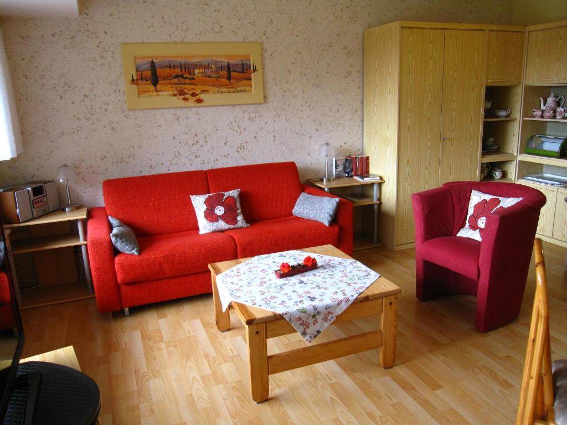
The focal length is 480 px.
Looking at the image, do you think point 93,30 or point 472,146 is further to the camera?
point 472,146

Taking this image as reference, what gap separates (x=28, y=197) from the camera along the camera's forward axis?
10.7 ft

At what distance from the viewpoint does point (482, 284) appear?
109 inches

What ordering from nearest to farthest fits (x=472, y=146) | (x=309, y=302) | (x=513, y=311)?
(x=309, y=302), (x=513, y=311), (x=472, y=146)

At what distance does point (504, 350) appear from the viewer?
2637 millimetres

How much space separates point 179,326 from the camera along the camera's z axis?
307 cm

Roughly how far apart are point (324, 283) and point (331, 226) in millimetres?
1276

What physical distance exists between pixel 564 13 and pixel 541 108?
85 centimetres

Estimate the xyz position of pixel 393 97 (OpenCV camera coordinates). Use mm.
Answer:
(938, -981, 4062)

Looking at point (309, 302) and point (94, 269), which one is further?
point (94, 269)

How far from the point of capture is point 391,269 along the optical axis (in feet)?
12.7

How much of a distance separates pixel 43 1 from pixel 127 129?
3.68ft

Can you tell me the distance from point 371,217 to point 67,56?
295 cm

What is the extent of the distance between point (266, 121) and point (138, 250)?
1698mm

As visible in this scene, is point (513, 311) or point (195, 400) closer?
point (195, 400)

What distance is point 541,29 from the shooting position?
4281 millimetres

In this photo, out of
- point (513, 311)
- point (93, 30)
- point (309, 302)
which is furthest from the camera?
point (93, 30)

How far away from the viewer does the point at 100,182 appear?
383 cm

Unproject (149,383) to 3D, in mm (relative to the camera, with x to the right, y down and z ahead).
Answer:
(-695, 885, 2465)

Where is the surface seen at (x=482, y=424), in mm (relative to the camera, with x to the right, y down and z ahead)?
(861, 919, 2064)

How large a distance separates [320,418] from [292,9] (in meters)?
3.32

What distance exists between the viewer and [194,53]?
12.7 feet

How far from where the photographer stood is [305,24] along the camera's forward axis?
13.7 ft
